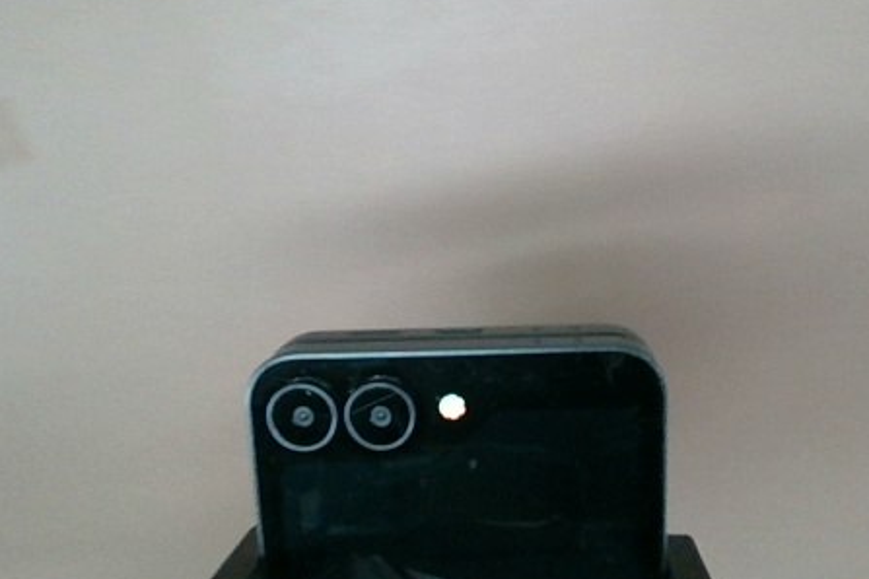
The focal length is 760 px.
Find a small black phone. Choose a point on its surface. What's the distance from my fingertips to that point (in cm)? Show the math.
Where the fingertips would meet: pixel (472, 559), depth ≈ 16.4 cm
Small black phone: pixel (463, 478), depth ≈ 12.5 cm
Ahead = object depth − fingertip depth = 12.5 − 16.4 = -3.9 cm
Right of the fingertips ≈ 0.1 cm
Down from the fingertips ≈ -2.8 cm
Distance = √(ahead² + right² + down²) = √((-3.9)² + 0.1² + (-2.8)²) = 4.8 cm
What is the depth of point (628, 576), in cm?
12.8
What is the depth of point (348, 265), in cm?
35.7
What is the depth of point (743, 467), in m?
0.387
